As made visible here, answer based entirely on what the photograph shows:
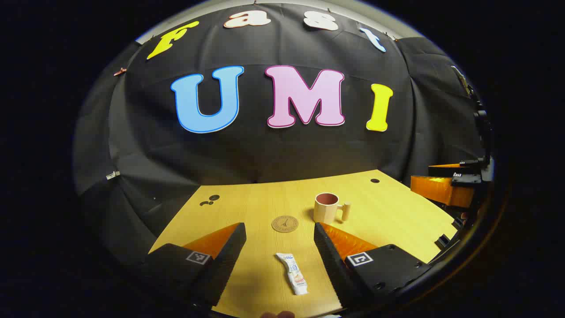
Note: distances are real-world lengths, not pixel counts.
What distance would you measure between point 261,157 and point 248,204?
253mm

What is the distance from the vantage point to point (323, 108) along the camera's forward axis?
571 millimetres

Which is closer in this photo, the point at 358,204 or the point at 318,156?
the point at 358,204

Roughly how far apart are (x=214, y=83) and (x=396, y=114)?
38.90 inches

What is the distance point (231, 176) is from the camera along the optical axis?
2.260 feet

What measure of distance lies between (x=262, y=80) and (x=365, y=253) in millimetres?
631

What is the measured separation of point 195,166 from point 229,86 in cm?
46.7

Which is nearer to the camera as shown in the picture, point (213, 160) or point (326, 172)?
point (213, 160)

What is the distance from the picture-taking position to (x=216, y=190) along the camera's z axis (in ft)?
2.165

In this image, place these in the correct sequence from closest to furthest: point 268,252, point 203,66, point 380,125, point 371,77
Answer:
1. point 268,252
2. point 203,66
3. point 371,77
4. point 380,125

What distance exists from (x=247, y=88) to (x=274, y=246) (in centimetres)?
64.4

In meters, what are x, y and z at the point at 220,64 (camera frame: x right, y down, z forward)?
(-0.264, -0.472, 0.419)

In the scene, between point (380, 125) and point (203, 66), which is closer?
point (203, 66)

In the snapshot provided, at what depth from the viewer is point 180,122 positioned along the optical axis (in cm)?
49.5

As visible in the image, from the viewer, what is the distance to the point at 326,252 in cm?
9.1

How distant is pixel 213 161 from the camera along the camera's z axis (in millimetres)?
631

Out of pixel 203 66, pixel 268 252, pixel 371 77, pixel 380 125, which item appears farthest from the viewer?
pixel 380 125

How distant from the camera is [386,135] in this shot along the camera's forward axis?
669 mm

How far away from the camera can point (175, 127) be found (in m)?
0.502

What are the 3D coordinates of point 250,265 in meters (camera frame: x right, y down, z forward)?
(-0.081, 0.298, 0.259)

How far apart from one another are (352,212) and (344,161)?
0.348 metres

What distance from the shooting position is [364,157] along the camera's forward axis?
724mm

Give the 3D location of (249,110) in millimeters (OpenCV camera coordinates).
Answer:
(-136, -243, 537)
